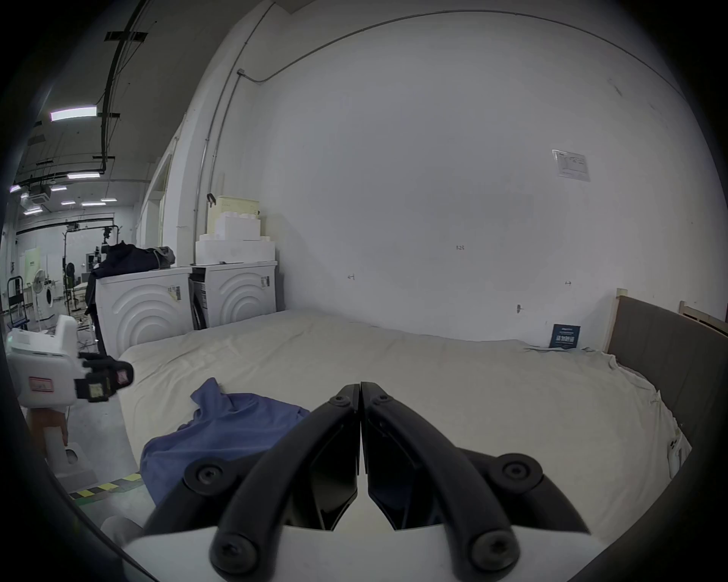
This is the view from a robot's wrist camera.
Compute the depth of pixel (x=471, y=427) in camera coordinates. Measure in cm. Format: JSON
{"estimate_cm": 40.2}
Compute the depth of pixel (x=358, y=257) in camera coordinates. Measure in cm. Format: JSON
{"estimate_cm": 129.8}
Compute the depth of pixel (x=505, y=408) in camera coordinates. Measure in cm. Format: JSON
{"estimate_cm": 44.2}
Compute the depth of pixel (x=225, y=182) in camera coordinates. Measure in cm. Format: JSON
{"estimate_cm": 169.2}
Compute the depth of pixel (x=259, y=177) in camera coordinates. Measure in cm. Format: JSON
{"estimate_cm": 167.3}
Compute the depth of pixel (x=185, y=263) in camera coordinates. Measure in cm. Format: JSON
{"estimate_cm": 148.9}
